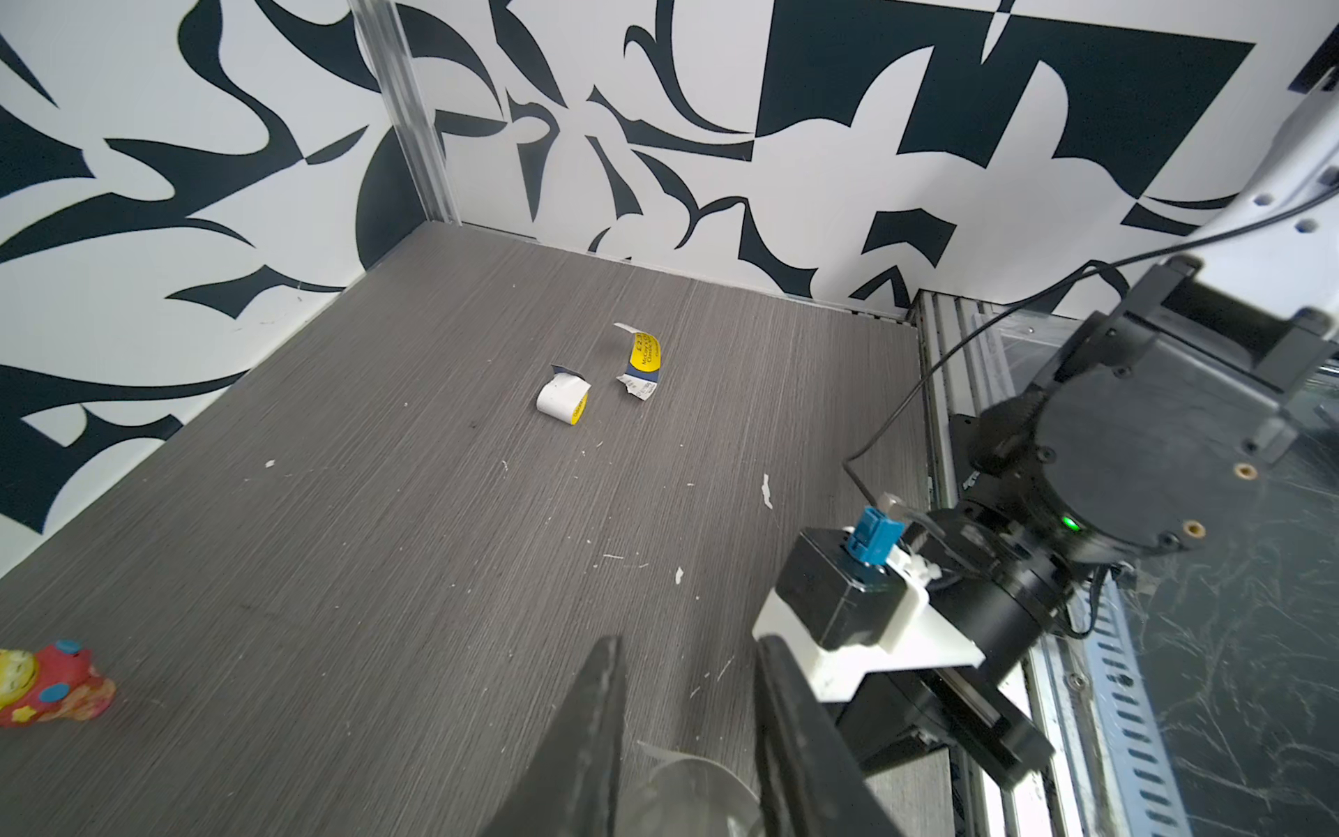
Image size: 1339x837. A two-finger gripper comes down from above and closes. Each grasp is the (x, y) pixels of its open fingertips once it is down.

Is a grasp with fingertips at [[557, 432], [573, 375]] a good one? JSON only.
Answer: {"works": true}

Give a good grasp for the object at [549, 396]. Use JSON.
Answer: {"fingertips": [[540, 433], [587, 375]]}

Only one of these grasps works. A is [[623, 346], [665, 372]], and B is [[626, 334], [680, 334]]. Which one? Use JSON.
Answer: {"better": "A", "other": "misses"}

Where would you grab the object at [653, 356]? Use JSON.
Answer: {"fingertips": [[623, 357], [667, 356]]}

